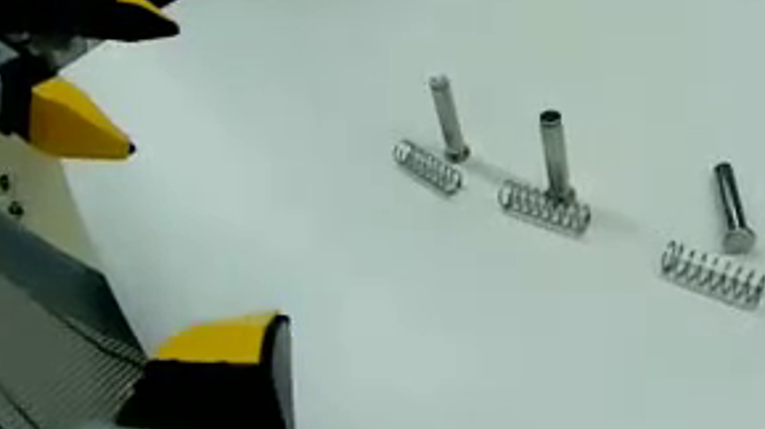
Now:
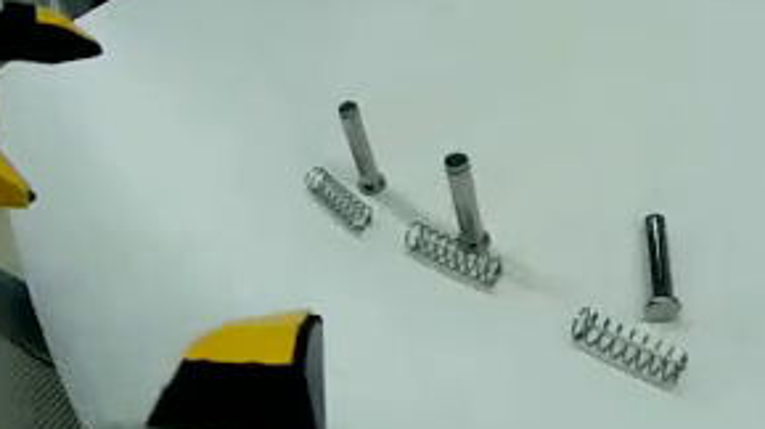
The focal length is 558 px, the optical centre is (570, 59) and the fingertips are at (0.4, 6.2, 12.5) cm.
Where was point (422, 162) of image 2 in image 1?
[509, 126]
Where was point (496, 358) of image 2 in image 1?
[585, 296]
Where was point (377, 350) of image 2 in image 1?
[469, 298]
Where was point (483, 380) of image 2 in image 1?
[581, 313]
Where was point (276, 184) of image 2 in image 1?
[363, 160]
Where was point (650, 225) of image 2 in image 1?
[719, 173]
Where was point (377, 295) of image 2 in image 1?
[470, 249]
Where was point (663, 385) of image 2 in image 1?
[745, 307]
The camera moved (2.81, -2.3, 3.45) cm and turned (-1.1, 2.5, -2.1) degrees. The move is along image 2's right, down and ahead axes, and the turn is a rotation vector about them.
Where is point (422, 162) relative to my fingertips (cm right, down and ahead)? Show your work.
Same point in image 1: (509, 126)
Lens distortion: too large to triangulate
Depth: about 32.5 cm
Right of the camera: about -9.0 cm
Down from the camera: about 6.3 cm
Offset = (right, down, depth) - fingertips = (-9.0, 6.3, 32.5) - (0.4, 6.2, 12.5) = (-9.4, 0.1, 20.0) cm
Between the fingers? no
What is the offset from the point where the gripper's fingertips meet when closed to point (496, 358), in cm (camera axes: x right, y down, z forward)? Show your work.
Same point in image 1: (585, 296)
Lens distortion: too large to triangulate
Depth: about 21.6 cm
Right of the camera: about -3.2 cm
Down from the camera: about 13.0 cm
Offset = (right, down, depth) - fingertips = (-3.2, 13.0, 21.6) - (0.4, 6.2, 12.5) = (-3.6, 6.8, 9.1) cm
Between the fingers? no
